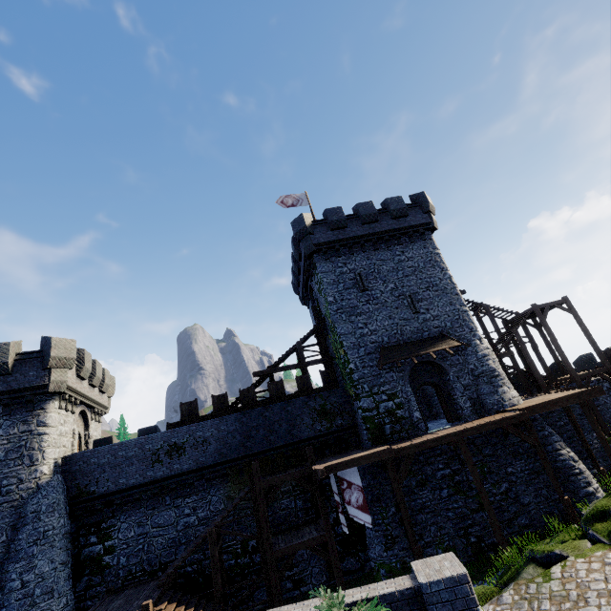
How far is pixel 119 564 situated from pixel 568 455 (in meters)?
25.6

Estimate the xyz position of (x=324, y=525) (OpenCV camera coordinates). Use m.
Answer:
(0.95, 11.18, 15.52)

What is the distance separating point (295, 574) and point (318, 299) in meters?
17.6

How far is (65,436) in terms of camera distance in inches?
736

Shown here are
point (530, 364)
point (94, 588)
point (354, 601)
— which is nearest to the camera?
point (354, 601)

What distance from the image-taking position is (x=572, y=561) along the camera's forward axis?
29.9 ft

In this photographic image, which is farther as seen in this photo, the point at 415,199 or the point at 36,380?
the point at 415,199

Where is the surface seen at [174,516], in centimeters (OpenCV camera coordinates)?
(-765, 1233, 1781)

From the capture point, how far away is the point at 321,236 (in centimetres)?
2339

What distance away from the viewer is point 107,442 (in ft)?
72.6

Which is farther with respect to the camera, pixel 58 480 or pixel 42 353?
pixel 42 353

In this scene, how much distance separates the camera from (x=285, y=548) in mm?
14953

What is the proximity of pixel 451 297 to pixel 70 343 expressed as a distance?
83.9 ft

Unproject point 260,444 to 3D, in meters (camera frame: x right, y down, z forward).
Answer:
(-2.89, 8.85, 19.45)

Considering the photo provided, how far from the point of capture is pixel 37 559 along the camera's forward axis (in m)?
14.5

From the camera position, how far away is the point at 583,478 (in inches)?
655

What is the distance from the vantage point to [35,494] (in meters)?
15.7

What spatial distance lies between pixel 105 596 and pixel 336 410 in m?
14.9

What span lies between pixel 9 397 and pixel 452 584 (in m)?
22.0

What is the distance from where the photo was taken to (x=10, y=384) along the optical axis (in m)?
17.0

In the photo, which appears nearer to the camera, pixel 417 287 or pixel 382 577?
pixel 382 577

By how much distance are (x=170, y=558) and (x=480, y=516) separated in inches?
671

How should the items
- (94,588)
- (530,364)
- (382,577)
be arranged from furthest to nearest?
1. (530,364)
2. (94,588)
3. (382,577)
